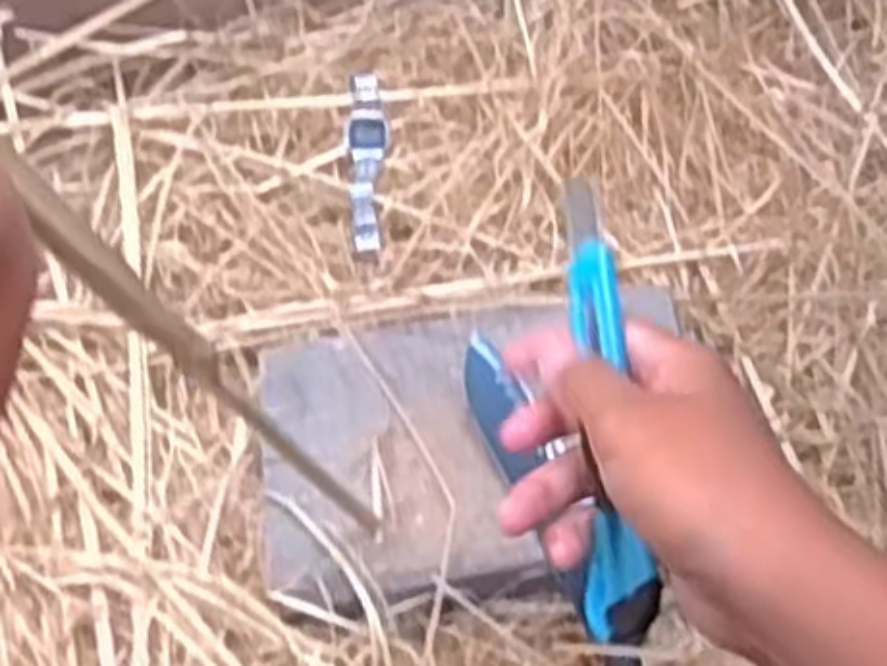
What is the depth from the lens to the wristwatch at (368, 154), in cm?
96.1
